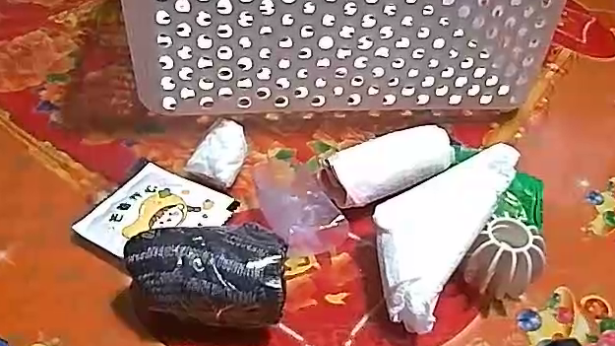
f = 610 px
**Question:** Placing ten identical items end to end, which would make the longer row: ten of the white perforated basket at (341, 7) or the dark rolled cloth at (209, 273)?
**Answer:** The white perforated basket.

**Question:** If the image were cropped to keep only x >= width / 2, would the dark rolled cloth at (209, 273) be cut out?
**Answer:** Yes.

**Question:** If the dark rolled cloth at (209, 273) and the white perforated basket at (341, 7) were moved into a crowded drawer, which would need the larger clear patch, the white perforated basket at (341, 7) or the dark rolled cloth at (209, 273)?
**Answer:** The white perforated basket.

**Question:** In a vertically flipped version of this photo, is the dark rolled cloth at (209, 273) on the right or left?
**Answer:** Left.

